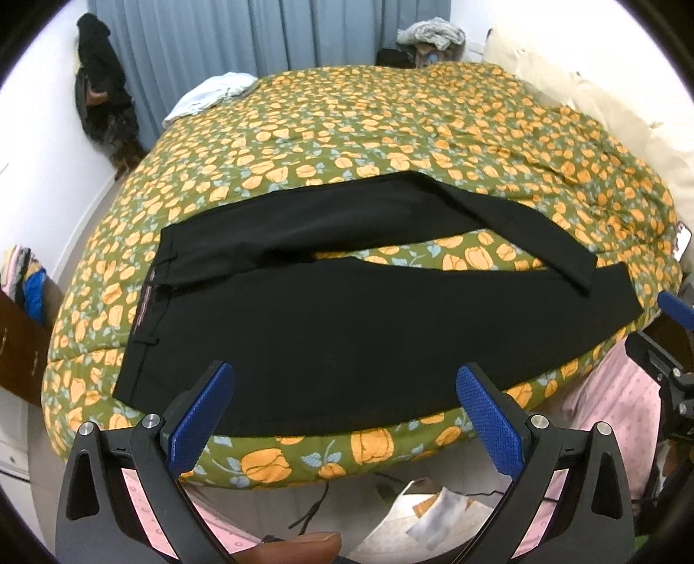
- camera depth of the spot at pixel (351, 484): 594 mm
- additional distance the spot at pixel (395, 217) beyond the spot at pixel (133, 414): 176 mm
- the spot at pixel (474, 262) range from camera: 378 mm
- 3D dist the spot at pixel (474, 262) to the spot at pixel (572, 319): 196 mm
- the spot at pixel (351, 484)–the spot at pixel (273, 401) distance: 547 mm
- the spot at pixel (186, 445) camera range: 62 mm
